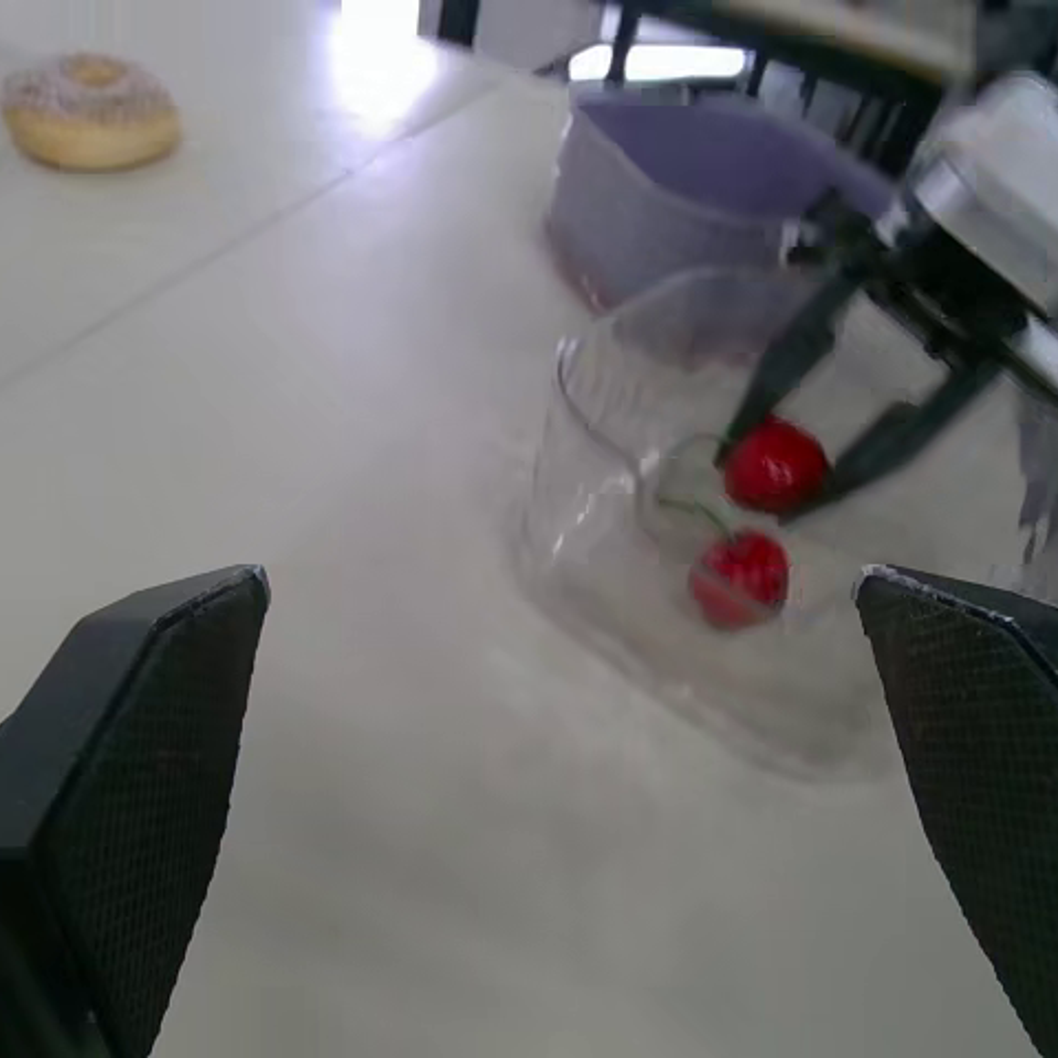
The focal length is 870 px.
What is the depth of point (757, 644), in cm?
28.5
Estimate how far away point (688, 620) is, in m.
0.29
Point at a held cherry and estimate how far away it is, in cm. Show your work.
Pixel: (774, 463)
Edges: (741, 504), (810, 436)
Apparent span = sqrt((810 - 741)^2 + (504 - 436)^2) = 97 px
Actual span ≈ 3.1 cm
Distance = focal length * actual span / apparent span = 870 * 3.1 / 97 = 27.8 cm
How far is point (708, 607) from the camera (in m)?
0.28
